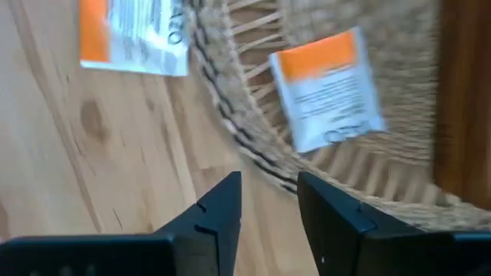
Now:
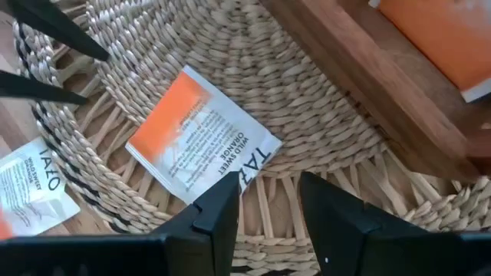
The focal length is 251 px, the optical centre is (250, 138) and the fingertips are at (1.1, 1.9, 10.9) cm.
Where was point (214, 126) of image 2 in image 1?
[348, 87]
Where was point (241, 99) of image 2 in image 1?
[376, 80]
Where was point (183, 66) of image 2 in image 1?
[355, 25]
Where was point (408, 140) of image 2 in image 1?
[467, 164]
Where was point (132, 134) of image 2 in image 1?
[280, 47]
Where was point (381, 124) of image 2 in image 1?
[454, 149]
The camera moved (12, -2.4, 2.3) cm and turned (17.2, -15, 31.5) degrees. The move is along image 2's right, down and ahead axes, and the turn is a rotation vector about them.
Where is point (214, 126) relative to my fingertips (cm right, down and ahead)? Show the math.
Match in image 1: (348, 87)
Lens distortion: small
Without the rotation = (348, 87) rotated by (-17.2, 15, -31.5) degrees = (397, 92)
Shift in x = 397 - 214 = 183 px
Pixels from centre = 397 - 250 = 147 px
Depth = (focal length × move right - pixels from centre × move ahead) / shift = (251 × 12 - 147 × 2.3) / 183 = (3012 - 338.1) / 183 = 2673.9 / 183 = 14.6 cm
Right of the camera = (x - centre x) × depth / focal length = (214 - 250) × 14.6 / 251 = -2.1 cm
Down from the camera = (y - centre y) × depth / focal length = (126 - 138) × 14.6 / 251 = -0.7 cm
From the fingertips = (right, down, depth) - fingertips = (-2.1, -0.7, 14.6) - (1.1, 1.9, 10.9) = (-3.2, -2.6, 3.7) cm
If I closed now, would that point be between the fingertips? no
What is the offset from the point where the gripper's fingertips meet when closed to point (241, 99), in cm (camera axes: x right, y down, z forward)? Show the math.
Match in image 1: (376, 80)
Lens distortion: small
Without the rotation = (376, 80) rotated by (-17.2, 15, -31.5) degrees = (420, 69)
Shift in x = 420 - 241 = 179 px
Pixels from centre = 420 - 250 = 170 px
Depth = (focal length × move right - pixels from centre × move ahead) / shift = (251 × 12 - 170 × 2.3) / 179 = (3012 - 391) / 179 = 2621 / 179 = 14.6 cm
Right of the camera = (x - centre x) × depth / focal length = (241 - 250) × 14.6 / 251 = -0.5 cm
Down from the camera = (y - centre y) × depth / focal length = (99 - 138) × 14.6 / 251 = -2.3 cm
From the fingertips = (right, down, depth) - fingertips = (-0.5, -2.3, 14.6) - (1.1, 1.9, 10.9) = (-1.6, -4.2, 3.7) cm
If I closed now, would that point be between the fingertips? no
